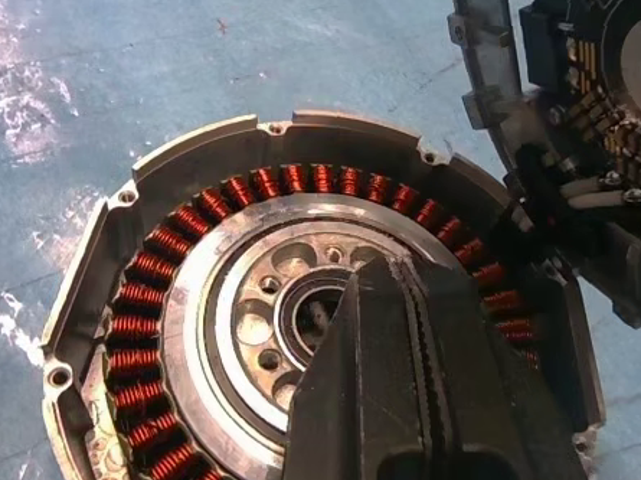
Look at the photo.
Prompt: What's the distance to the spot at pixel x=239, y=264 from the camera position, in inches? Return JSON.
Response: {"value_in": 4.2}

Prompt: Could you estimate how far the lid @ x=624, y=81 is from the camera, in inches? Return JSON.
Response: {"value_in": 3.3}

Prompt: How far back from the lens is the motor housing @ x=163, y=339, in inches? Return JSON.
Response: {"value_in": 4.0}

Prompt: What is the direct line distance between the motor housing @ x=163, y=339 and the spot at pixel x=52, y=320, in inches? Return JSON.
Response: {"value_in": 0.7}

Prompt: When you look at this picture and think about how far things are from the camera, which would you say is nearer, the spot at pixel x=52, y=320 or the spot at pixel x=429, y=398? Return JSON.
Response: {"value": "spot at pixel x=429, y=398"}

Prompt: What's farther from the viewpoint: the spot at pixel x=18, y=381 or the spot at pixel x=71, y=134? Return JSON.
Response: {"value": "spot at pixel x=71, y=134"}

Prompt: Find the depth of the spot at pixel x=271, y=26. Use inches. Return JSON.
Response: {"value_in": 7.7}

